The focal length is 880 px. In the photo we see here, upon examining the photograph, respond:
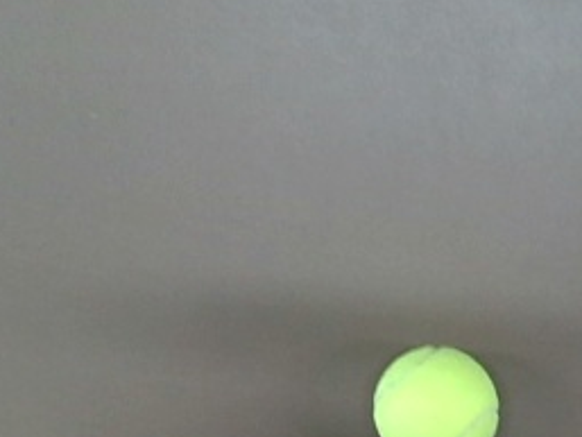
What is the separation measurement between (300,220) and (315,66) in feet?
0.269

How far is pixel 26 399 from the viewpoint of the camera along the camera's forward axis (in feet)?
1.704

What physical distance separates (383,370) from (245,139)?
0.147m

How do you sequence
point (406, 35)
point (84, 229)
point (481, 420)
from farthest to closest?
1. point (84, 229)
2. point (406, 35)
3. point (481, 420)

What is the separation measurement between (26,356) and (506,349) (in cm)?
27.3

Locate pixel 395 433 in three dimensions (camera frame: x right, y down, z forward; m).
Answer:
(0.054, 0.111, 0.442)

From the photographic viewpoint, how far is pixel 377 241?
477mm

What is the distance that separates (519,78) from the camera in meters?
0.456

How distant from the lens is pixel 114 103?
19.40 inches

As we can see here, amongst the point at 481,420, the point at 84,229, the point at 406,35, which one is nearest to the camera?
the point at 481,420

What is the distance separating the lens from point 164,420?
507mm

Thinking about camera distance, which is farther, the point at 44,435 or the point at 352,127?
the point at 44,435

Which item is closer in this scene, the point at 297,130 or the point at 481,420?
the point at 481,420

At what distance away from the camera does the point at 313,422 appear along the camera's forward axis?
49.3 centimetres

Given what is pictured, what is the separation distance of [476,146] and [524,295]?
0.279 feet

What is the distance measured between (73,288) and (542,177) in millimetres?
266

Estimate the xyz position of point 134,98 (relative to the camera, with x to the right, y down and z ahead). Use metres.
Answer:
(-0.082, -0.063, 0.491)

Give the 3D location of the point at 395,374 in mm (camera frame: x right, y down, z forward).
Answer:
(54, 81, 445)

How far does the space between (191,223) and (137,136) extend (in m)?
0.054

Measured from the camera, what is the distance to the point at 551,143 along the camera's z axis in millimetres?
456

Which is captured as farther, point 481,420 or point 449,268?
point 449,268

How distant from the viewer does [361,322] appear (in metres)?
0.483

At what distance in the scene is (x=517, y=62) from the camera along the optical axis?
45.5 centimetres
